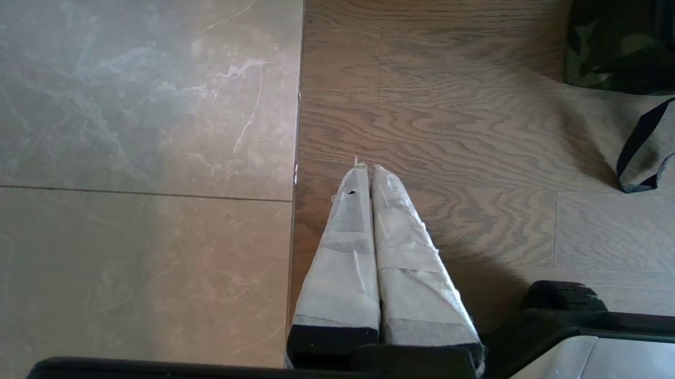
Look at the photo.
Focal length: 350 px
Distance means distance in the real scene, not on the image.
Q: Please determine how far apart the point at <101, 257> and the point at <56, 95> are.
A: 0.286 m
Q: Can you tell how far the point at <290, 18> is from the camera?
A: 0.586 m
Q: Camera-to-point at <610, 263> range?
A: 0.579 m
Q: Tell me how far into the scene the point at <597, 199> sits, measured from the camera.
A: 0.580 m
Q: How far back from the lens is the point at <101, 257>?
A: 0.579 m
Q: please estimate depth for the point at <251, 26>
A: 0.586 m
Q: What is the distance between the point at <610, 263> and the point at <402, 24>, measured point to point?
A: 0.530 m
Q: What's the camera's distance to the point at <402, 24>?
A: 0.586 m
